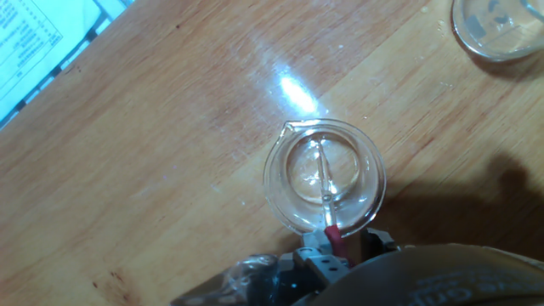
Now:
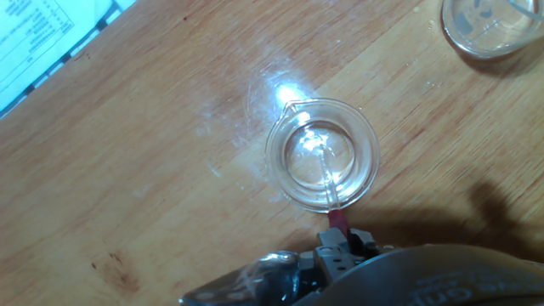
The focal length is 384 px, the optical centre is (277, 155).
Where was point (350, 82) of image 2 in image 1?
[354, 89]
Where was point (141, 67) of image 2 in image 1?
[134, 79]
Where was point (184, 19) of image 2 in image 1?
[177, 27]
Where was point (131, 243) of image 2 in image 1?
[131, 261]
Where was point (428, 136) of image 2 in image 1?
[438, 145]
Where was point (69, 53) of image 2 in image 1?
[59, 67]
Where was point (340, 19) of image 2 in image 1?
[342, 23]
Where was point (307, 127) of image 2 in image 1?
[309, 139]
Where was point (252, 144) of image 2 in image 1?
[252, 157]
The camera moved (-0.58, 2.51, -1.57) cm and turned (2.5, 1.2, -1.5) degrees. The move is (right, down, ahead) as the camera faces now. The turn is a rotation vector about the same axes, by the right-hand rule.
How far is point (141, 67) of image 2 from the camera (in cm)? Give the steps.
In image 1: (134, 79)
Lens distortion: small
With the camera's turn undone = (134, 79) rotated by (-2.5, -1.2, 1.5) degrees = (128, 92)
Parallax in y = 92 − 67 = 25 px
Pixels from centre = 92 − 155 = -63 px
Depth = (focal length × move down − pixels from centre × move ahead) ÷ parallax = (384 × 2.51 − (-63) × (-1.57)) ÷ 25 = (963.84 − 98.91) ÷ 25 = 864.93 ÷ 25 = 34.6 cm
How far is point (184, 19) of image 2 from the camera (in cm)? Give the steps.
In image 1: (177, 27)
Lens distortion: small
With the camera's turn undone = (177, 27) rotated by (-2.5, -1.2, 1.5) degrees = (173, 42)
Parallax in y = 42 − 19 = 23 px
Pixels from centre = 42 − 155 = -113 px
Depth = (focal length × move down − pixels from centre × move ahead) ÷ parallax = (384 × 2.51 − (-113) × (-1.57)) ÷ 23 = (963.84 − 177.41) ÷ 23 = 786.43 ÷ 23 = 34.2 cm
